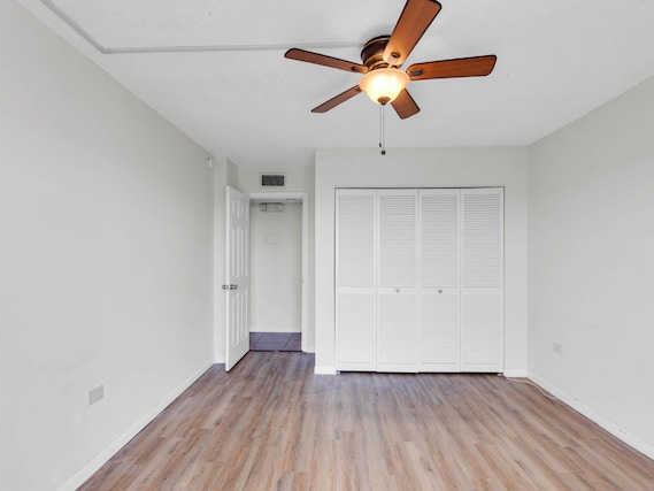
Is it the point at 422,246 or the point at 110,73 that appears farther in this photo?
the point at 422,246

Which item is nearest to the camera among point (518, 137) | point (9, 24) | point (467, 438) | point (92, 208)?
point (9, 24)

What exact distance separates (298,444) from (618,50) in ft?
10.4

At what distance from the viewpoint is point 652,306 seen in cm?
218

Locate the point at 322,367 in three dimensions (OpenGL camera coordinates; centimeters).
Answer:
(-5, -135, -356)

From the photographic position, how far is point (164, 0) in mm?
1459

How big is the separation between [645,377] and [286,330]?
417 centimetres

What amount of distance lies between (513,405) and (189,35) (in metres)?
3.69

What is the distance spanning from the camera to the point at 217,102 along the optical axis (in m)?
2.48

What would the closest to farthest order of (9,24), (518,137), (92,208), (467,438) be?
(9,24) < (92,208) < (467,438) < (518,137)

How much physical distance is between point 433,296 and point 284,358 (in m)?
2.00

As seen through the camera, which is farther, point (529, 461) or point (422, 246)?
point (422, 246)

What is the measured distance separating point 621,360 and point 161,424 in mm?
3526

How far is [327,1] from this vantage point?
1466 mm

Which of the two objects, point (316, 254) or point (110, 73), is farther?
point (316, 254)

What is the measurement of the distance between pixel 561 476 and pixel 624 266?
1522mm

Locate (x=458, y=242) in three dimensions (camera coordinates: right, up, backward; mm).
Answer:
(1442, 38, -3548)

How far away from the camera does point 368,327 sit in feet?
11.7

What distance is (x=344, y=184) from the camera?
359 centimetres

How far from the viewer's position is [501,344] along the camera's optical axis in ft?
11.6

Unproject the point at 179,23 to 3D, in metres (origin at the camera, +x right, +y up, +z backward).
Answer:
(-0.74, 1.12, -1.60)

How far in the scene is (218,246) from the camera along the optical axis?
392 centimetres

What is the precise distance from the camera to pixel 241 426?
250 cm
